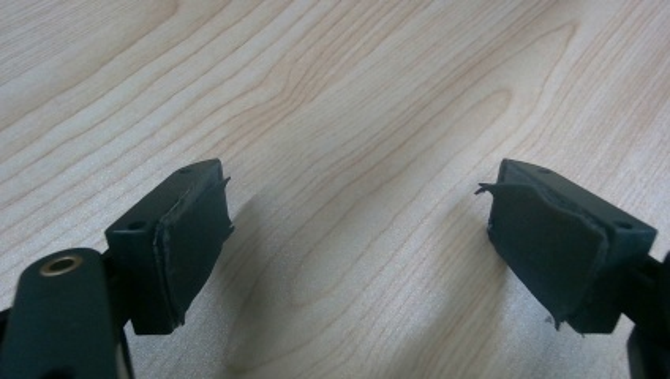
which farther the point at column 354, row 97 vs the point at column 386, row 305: the point at column 354, row 97
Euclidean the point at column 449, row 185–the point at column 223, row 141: 75 mm
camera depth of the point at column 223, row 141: 115 mm
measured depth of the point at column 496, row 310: 94 mm
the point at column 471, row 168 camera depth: 112 mm
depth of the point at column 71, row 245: 100 mm
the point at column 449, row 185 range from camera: 109 mm
